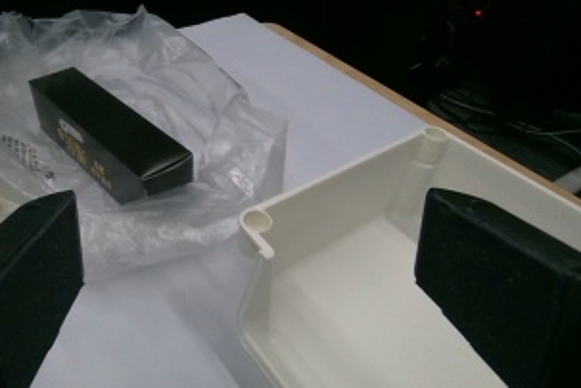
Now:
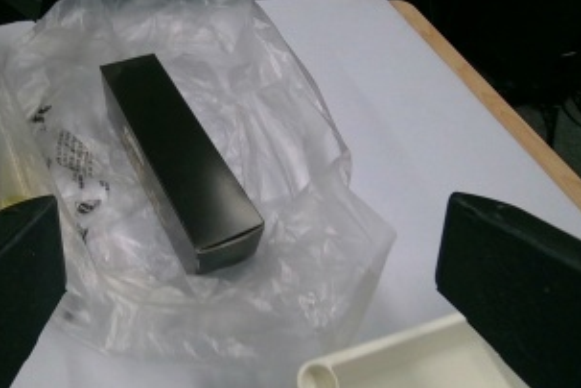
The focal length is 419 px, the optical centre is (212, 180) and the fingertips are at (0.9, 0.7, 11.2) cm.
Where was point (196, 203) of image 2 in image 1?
[135, 149]
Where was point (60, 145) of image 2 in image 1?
[5, 146]
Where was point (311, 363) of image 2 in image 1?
[247, 211]
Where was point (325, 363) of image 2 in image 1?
[258, 209]
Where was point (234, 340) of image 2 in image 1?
[186, 225]
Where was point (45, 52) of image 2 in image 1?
out of view
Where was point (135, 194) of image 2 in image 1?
[79, 176]
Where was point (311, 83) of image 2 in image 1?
[204, 53]
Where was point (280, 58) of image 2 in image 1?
[176, 42]
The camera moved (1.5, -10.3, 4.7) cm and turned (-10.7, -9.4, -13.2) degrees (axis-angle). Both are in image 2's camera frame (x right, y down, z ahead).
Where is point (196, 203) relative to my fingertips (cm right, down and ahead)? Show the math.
In image 1: (135, 149)
Lens distortion: small
Without the rotation = (135, 149) rotated by (10.7, 9.4, 13.2) degrees = (221, 60)
Shift in y = 60 - 203 = -143 px
Pixels from centre = 60 - 180 = -120 px
Depth = (focal length * move down - pixels from centre * move ahead) / shift = (419 * (-10.3) - (-120) * 4.7) / (-143) = (-4315.7 - (-564)) / (-143) = -3751.7 / (-143) = 26.2 cm
Right of the camera = (x - centre x) * depth / focal length = (196 - 212) * 26.2 / 419 = -1.0 cm
Down from the camera = (y - centre y) * depth / focal length = (203 - 180) * 26.2 / 419 = 1.4 cm
Offset = (right, down, depth) - fingertips = (-1.0, 1.4, 26.2) - (0.9, 0.7, 11.2) = (-1.9, 0.7, 15.0) cm
Between the fingers? no
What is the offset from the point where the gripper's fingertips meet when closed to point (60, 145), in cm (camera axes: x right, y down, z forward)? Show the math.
In image 1: (5, 146)
Lens distortion: small
Without the rotation = (5, 146) rotated by (10.7, 9.4, 13.2) degrees = (99, 32)
Shift in y = 32 - 145 = -113 px
Pixels from centre = 32 - 180 = -148 px
Depth = (focal length * move down - pixels from centre * move ahead) / shift = (419 * (-10.3) - (-148) * 4.7) / (-113) = (-4315.7 - (-695.6)) / (-113) = -3620.1 / (-113) = 32.0 cm
Right of the camera = (x - centre x) * depth / focal length = (60 - 212) * 32.0 / 419 = -11.6 cm
Down from the camera = (y - centre y) * depth / focal length = (145 - 180) * 32.0 / 419 = -2.7 cm
Offset = (right, down, depth) - fingertips = (-11.6, -2.7, 32.0) - (0.9, 0.7, 11.2) = (-12.5, -3.4, 20.8) cm
Between the fingers? no
